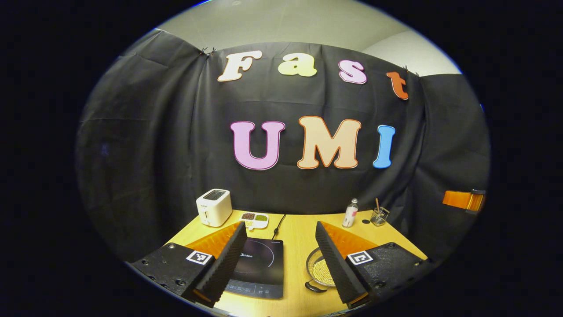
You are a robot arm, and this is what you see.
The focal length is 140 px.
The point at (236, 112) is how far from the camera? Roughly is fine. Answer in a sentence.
The z-distance from the camera to the point at (236, 112) is 740 mm.
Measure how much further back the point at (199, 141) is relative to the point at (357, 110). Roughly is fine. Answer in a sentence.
Behind the point at (357, 110), at a greater camera distance, sits the point at (199, 141), by 117 mm.
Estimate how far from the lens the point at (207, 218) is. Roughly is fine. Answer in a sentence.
Relative to the camera, the point at (207, 218) sits at a depth of 550 mm.
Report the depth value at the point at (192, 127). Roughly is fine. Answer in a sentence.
The distance between the lens and the point at (192, 127) is 769 mm.
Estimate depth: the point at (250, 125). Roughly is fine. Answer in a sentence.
The photo places the point at (250, 125) at a depth of 738 mm.
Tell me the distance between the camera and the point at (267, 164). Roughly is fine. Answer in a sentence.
Seen from the camera, the point at (267, 164) lies at a depth of 755 mm.
